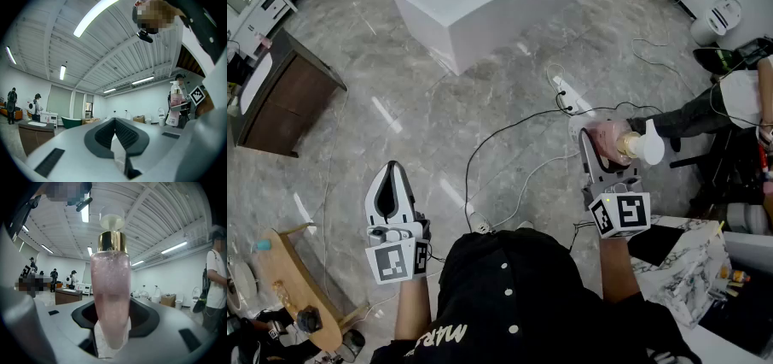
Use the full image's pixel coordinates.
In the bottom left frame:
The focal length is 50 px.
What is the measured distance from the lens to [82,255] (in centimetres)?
368.3

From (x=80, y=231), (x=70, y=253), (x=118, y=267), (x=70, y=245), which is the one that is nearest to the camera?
(x=118, y=267)

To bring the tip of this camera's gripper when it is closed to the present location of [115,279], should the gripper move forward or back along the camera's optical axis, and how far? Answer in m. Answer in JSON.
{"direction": "back", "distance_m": 0.047}

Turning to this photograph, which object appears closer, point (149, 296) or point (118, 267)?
point (118, 267)

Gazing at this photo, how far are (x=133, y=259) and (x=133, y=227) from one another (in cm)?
228.6

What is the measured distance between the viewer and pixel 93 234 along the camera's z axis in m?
1.78

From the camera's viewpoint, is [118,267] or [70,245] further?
[70,245]

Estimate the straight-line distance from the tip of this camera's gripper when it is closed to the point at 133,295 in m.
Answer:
4.98

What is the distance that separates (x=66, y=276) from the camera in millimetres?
3390

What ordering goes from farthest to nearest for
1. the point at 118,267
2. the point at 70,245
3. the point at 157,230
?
the point at 70,245 → the point at 157,230 → the point at 118,267

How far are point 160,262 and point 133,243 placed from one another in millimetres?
2088

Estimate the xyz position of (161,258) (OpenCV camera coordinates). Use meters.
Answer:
(2.544, -0.745, 2.363)

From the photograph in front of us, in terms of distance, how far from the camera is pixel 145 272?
4242 mm

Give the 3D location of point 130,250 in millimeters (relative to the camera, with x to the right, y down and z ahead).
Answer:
(848, -1150, 2712)

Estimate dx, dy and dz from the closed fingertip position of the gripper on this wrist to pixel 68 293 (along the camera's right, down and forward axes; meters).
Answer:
(-1.324, 0.563, 1.106)

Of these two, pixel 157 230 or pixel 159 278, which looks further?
pixel 159 278

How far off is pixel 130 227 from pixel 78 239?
225.4cm

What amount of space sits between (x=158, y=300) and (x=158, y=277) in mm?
1516

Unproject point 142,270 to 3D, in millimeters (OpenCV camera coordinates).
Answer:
(2546, -69, 4519)

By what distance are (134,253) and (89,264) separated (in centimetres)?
364.2

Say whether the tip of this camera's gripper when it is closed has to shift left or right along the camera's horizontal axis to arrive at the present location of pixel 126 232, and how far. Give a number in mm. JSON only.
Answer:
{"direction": "right", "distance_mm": 432}

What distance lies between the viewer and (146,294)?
11.664ft

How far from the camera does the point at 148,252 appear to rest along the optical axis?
2339 mm

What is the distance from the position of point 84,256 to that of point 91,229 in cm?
268.0

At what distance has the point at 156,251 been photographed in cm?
238.6

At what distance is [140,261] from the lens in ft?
10.39

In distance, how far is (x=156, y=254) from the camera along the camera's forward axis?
2632 millimetres
